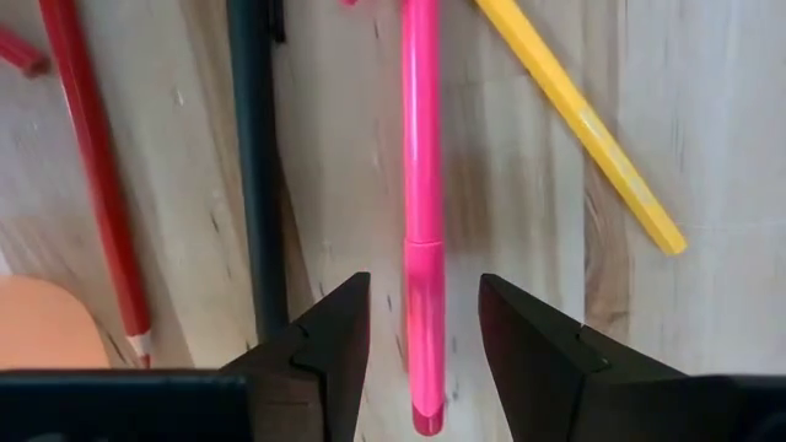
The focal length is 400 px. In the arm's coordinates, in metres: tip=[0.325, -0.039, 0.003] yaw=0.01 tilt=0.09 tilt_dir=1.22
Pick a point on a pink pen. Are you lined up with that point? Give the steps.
Pink pen: at (424, 209)
Where the gripper would land: (431, 289)
Offset right in the picture ~ -0.003 m
Offset up in the picture ~ 0.023 m
Picture right, in the arm's axes = (cos(yaw), sin(yaw)) = (cos(0.01), sin(0.01)) = (1.000, 0.010)
Picture up, in the arm's axes = (-sin(yaw), cos(yaw)) = (-0.010, 1.000)
Move = offset right * picture right + offset up * picture up = -0.003 * (1.000, 0.010) + 0.023 * (-0.010, 1.000) = (-0.003, 0.023) m
Target = tip + move = (0.325, -0.039) + (-0.003, 0.023) = (0.322, -0.016) m
Length of the move = sqrt((-0.003)**2 + 0.023**2) = 0.023 m
Lined up (within 0.02 m)? 0.023 >= 0.02, so no
